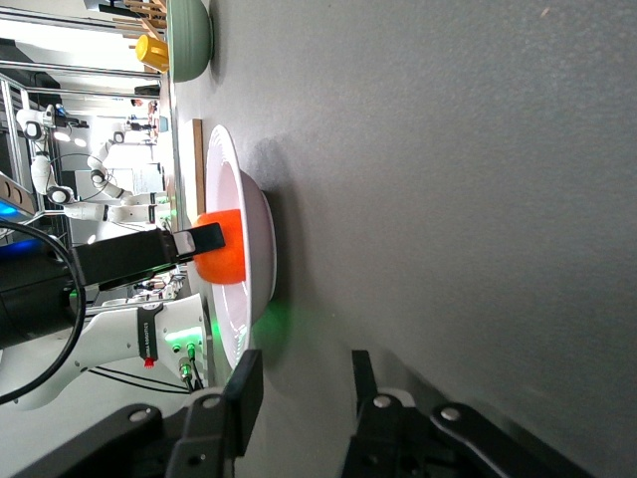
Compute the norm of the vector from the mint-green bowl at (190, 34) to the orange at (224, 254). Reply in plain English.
35.6 cm
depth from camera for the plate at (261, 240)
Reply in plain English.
28.3 cm or so.
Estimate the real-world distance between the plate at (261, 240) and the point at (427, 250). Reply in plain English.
Just about 16.5 cm.
